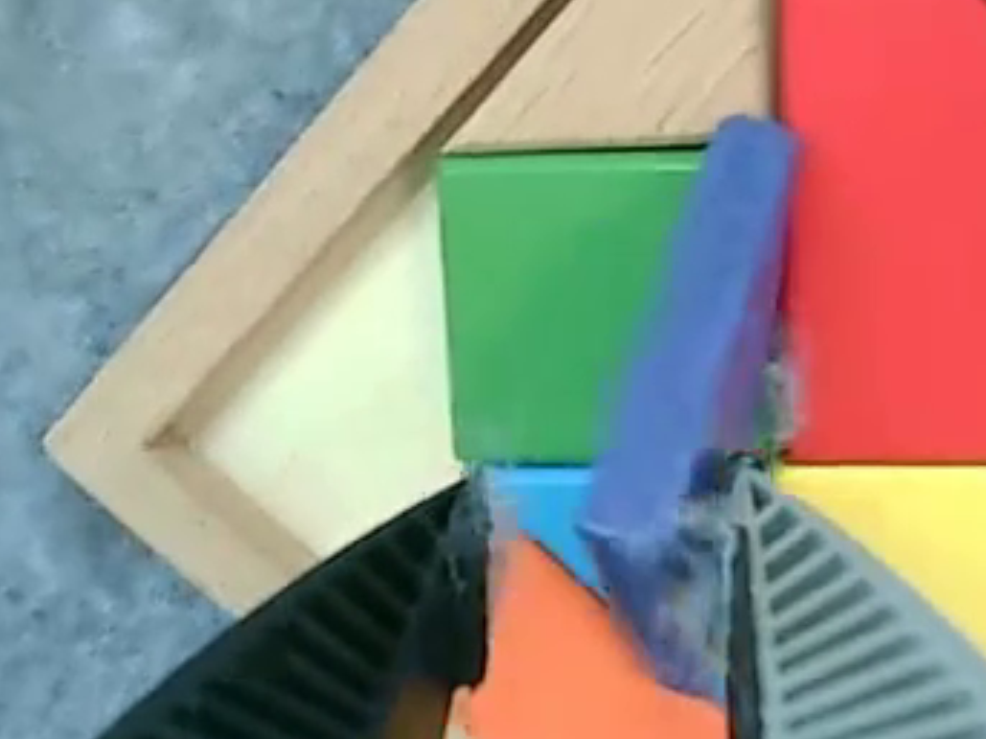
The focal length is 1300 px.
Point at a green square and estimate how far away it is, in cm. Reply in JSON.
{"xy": [553, 237], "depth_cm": 13.9}
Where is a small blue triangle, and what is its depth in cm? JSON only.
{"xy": [541, 496], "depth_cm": 14.6}
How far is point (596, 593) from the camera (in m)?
0.150
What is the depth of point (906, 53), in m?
0.131
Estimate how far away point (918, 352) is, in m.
0.138
